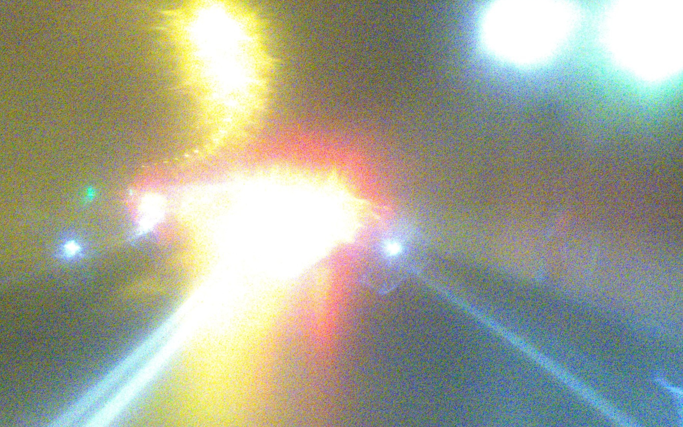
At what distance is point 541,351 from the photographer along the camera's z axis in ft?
41.9

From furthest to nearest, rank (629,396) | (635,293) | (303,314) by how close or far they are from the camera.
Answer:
(303,314), (635,293), (629,396)

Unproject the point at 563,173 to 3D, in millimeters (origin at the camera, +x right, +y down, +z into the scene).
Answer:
(3374, -602, 19945)

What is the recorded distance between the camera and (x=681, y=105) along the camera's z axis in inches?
525

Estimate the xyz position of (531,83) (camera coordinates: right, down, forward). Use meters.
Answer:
(2.91, -1.98, 20.13)

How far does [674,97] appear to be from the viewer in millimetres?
13738

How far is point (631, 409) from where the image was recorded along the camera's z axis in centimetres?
900

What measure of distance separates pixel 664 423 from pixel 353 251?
21.2 metres

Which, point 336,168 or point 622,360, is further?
point 336,168

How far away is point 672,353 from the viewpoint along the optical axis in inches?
452

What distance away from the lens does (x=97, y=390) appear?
30.8 feet

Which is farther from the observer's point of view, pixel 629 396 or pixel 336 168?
pixel 336 168

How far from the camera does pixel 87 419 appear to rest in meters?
8.67

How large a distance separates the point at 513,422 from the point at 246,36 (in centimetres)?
2134

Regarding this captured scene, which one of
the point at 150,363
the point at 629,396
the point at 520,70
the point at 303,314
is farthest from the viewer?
the point at 303,314

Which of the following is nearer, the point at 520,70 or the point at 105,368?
the point at 105,368

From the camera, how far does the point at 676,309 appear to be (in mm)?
12883

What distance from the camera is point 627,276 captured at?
1548 cm

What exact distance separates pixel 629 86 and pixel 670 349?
14.3 feet

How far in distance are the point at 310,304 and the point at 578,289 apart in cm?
1261

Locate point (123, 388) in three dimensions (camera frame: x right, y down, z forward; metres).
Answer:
(-1.60, 1.28, 9.67)

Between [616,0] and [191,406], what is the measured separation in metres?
8.39

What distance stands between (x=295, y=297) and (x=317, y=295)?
510 mm
